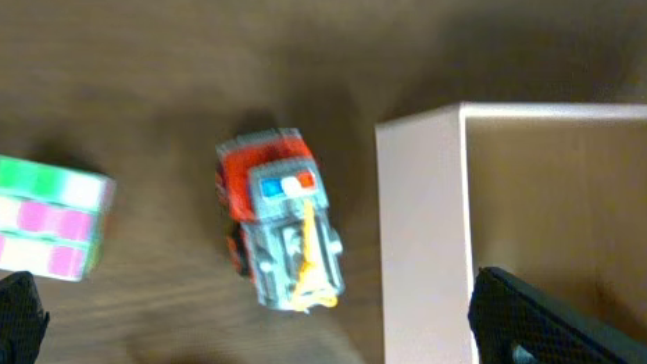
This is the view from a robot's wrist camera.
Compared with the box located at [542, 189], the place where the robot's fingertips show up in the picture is lower.
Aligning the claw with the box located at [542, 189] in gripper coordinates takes 22 cm right and 12 cm down.
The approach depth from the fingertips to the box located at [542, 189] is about 23 cm.
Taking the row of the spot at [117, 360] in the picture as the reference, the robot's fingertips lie above it.
